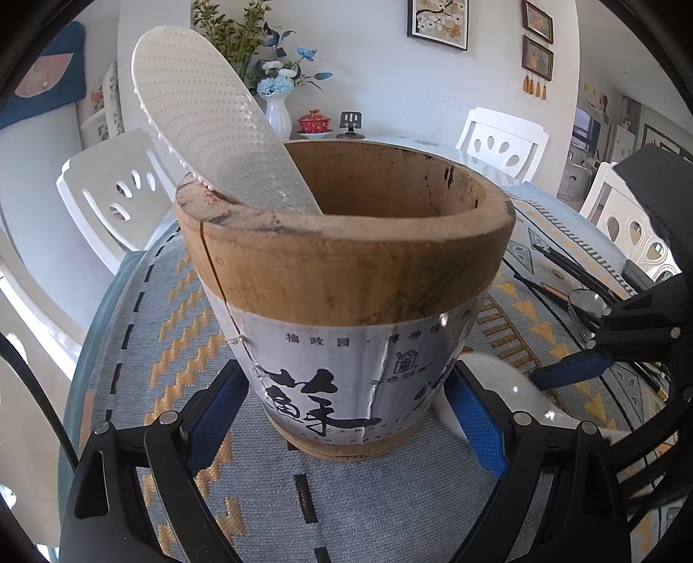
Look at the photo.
Guess how far the wooden utensil holder at <346, 282> is from the lens. Answer in centimetres.
=> about 4.1 cm
From where this photo was taken, how far away is pixel <399, 72> (centimetres)?
=> about 72.0 cm
Quick one: depth of the vase at <277, 113> (centimetres)?
=> about 65.9 cm
